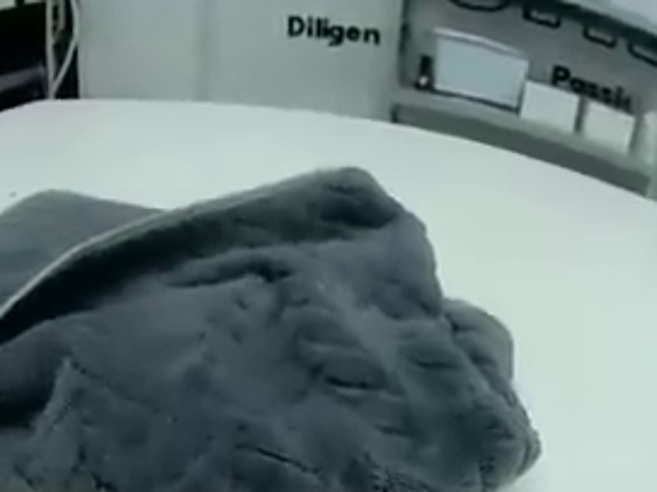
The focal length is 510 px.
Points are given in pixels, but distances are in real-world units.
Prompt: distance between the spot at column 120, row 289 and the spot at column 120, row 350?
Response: 7 cm

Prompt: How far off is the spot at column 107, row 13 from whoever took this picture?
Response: 238 cm

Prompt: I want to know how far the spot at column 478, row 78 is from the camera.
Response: 204 cm

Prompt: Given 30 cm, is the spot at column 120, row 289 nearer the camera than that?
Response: Yes

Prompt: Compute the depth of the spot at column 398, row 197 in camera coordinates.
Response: 52 cm

